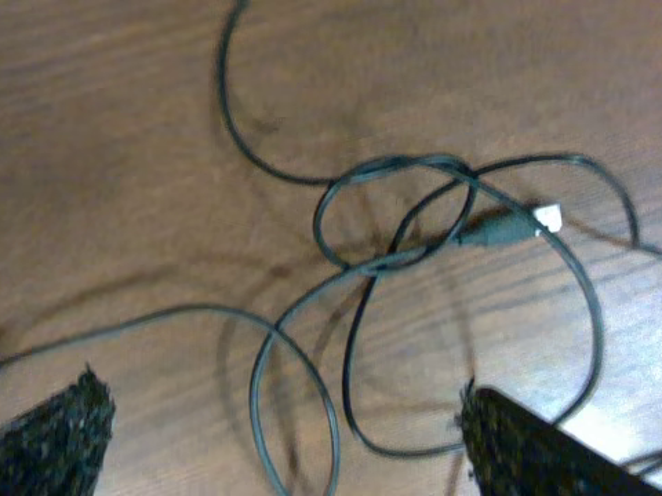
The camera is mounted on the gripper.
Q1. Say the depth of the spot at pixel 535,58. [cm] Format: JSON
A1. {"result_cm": 23.2}

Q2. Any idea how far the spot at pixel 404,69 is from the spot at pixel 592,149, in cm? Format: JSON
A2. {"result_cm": 10.5}

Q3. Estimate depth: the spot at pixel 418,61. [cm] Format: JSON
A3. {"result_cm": 22.2}

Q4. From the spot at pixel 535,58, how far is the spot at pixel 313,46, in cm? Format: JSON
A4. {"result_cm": 11.2}

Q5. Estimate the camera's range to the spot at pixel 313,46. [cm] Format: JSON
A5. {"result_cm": 21.4}

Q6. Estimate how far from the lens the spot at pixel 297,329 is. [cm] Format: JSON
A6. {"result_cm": 21.5}

